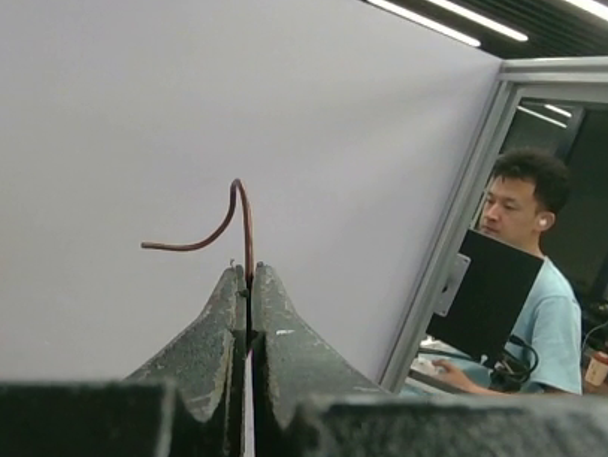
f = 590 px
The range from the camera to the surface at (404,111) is 0.80m.
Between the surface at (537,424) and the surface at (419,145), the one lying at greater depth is the surface at (419,145).
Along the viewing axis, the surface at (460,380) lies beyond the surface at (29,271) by 0.34m.
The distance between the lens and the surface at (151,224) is 0.75m.
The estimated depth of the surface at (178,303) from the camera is 0.79m.
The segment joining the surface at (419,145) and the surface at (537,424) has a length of 0.81m.
